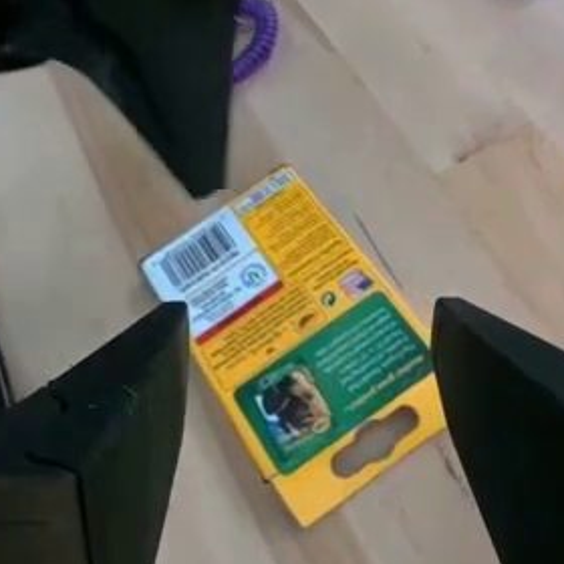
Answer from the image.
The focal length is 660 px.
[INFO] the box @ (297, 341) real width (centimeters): 7.1
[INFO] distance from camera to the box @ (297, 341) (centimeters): 22.9
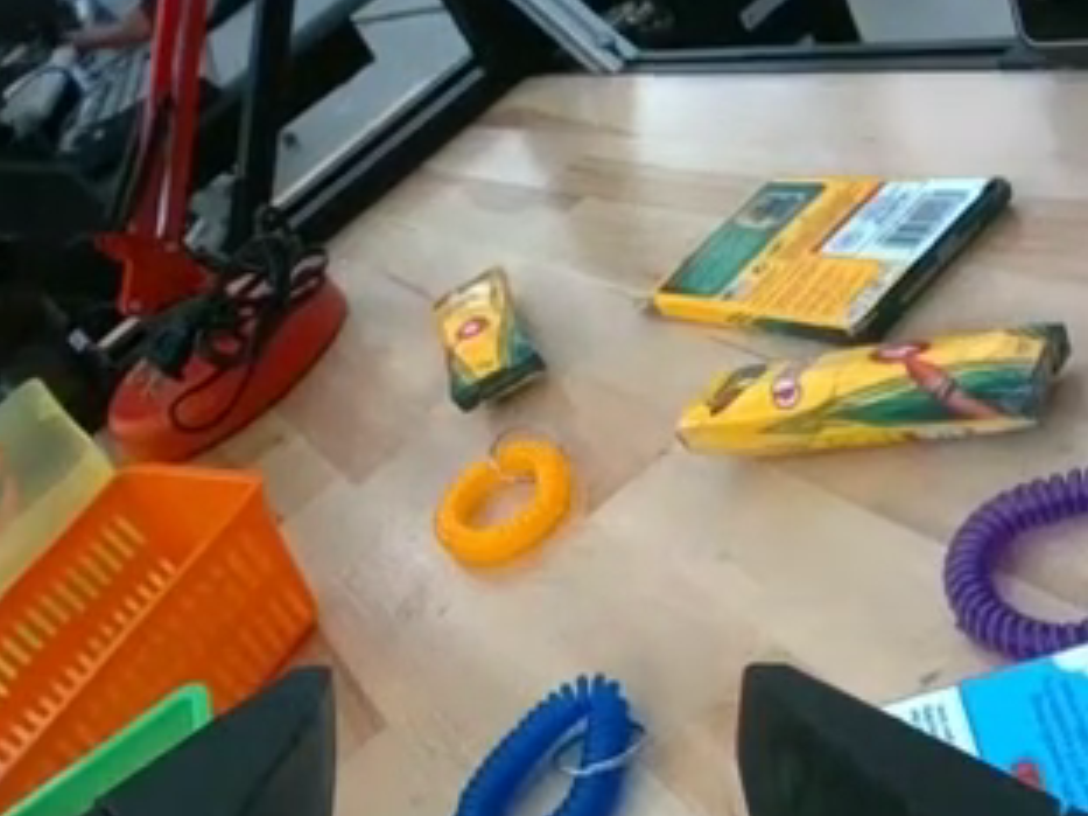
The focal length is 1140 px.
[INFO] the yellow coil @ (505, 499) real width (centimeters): 5.1
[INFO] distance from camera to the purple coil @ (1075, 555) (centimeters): 24.3
